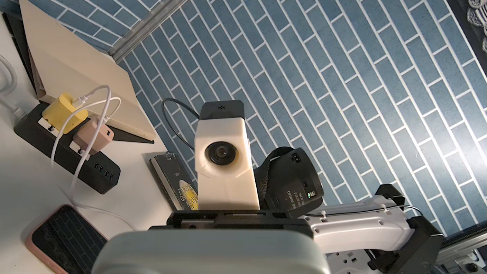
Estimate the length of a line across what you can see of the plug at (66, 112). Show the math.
Real span ≈ 4.8 cm
Edges: (52, 127), (74, 105)
Apparent span = sqrt((74 - 52)^2 + (127 - 105)^2) = 31 px
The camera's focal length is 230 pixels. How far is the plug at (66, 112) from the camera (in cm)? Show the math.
Depth = focal length * real span / apparent span = 230 * 4.8 / 31 = 35.6 cm
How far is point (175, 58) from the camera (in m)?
0.756
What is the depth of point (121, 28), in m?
0.714
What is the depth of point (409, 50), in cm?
63.4
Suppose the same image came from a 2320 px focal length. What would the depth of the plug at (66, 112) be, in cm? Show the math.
Depth = focal length * real span / apparent span = 2320 * 4.8 / 31 = 359.2 cm
